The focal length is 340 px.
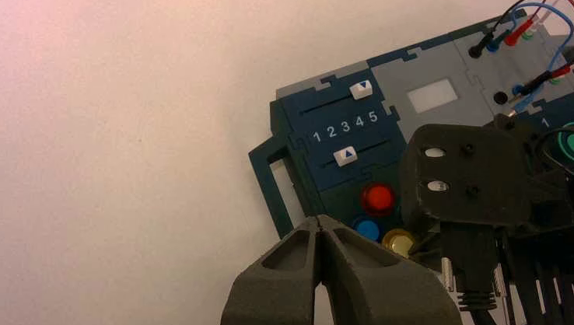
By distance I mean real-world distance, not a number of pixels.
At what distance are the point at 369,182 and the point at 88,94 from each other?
1.144 ft

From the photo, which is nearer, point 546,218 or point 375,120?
point 546,218

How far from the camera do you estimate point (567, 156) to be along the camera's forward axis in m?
0.31

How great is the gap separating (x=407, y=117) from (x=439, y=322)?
288 mm

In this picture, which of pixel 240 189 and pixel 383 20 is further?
pixel 383 20

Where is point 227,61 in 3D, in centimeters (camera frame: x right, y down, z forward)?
(-7.5, -12.9, 43.3)

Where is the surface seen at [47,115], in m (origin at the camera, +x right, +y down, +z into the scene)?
(-0.285, -0.056, 0.407)

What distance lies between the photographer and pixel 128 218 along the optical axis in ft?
1.25

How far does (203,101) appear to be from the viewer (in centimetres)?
41.8

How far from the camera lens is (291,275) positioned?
0.276 feet

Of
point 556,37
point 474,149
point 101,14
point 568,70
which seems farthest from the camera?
point 101,14

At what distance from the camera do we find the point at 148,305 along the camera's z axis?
35.8cm

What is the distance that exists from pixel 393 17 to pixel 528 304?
0.40m

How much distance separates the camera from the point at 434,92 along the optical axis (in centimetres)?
34.0

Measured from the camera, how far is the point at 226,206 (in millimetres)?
387

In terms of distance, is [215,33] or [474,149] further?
[215,33]

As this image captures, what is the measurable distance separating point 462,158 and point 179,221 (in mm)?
319

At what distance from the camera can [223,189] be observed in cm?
39.2

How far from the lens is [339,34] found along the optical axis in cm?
44.8

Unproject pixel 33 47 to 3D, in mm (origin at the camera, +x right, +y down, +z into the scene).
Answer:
(-316, -143, 428)

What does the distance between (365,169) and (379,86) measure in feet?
0.29

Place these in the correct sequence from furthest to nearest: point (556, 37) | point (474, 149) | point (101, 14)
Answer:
point (101, 14), point (556, 37), point (474, 149)

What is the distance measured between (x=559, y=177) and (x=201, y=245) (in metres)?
0.33
